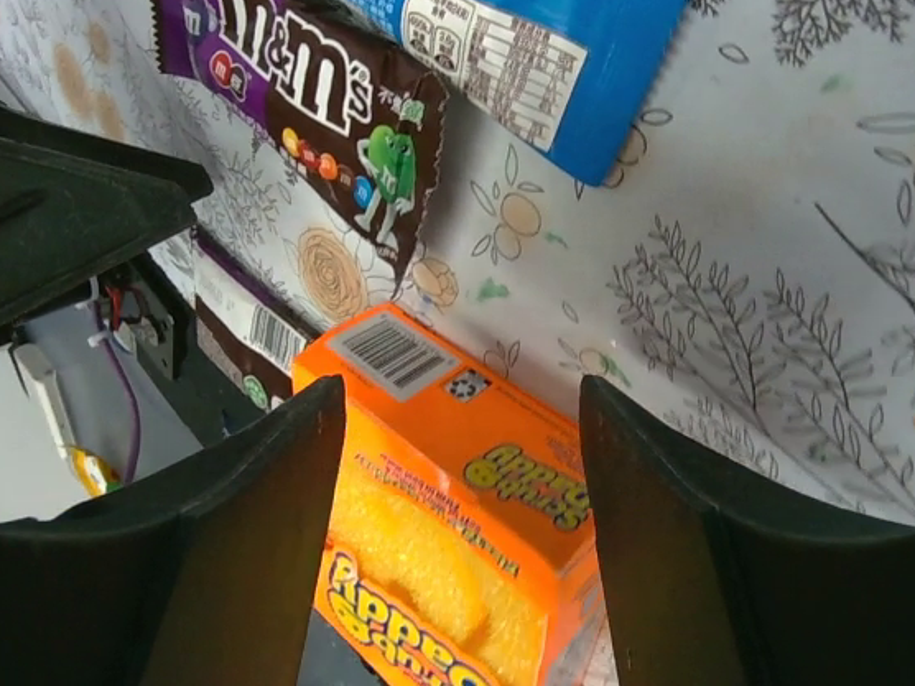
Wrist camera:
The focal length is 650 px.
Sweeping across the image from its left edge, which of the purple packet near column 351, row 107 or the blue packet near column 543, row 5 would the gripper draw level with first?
the purple packet
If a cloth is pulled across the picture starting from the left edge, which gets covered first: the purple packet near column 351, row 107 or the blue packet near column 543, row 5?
the purple packet
